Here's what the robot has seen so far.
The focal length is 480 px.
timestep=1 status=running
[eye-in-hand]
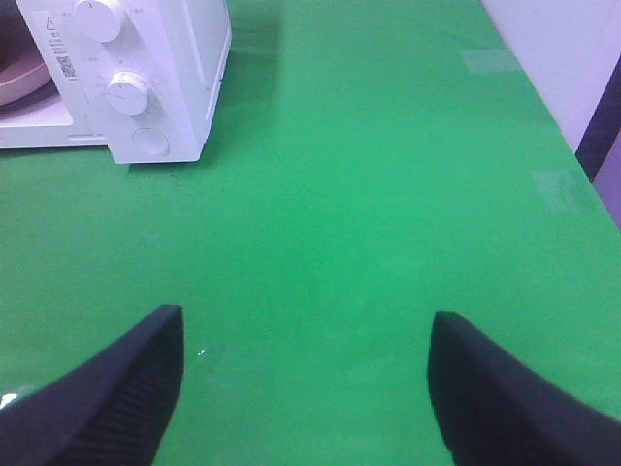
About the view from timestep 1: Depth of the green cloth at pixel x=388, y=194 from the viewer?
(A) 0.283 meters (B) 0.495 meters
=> (B) 0.495 meters
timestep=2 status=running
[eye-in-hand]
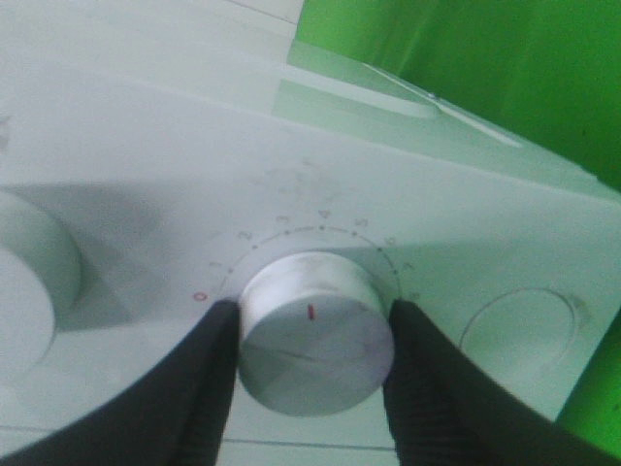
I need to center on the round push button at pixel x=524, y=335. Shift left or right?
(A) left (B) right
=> (B) right
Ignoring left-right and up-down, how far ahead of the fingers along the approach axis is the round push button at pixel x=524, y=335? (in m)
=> 0.013 meters
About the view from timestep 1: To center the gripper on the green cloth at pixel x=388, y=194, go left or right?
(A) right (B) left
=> (A) right
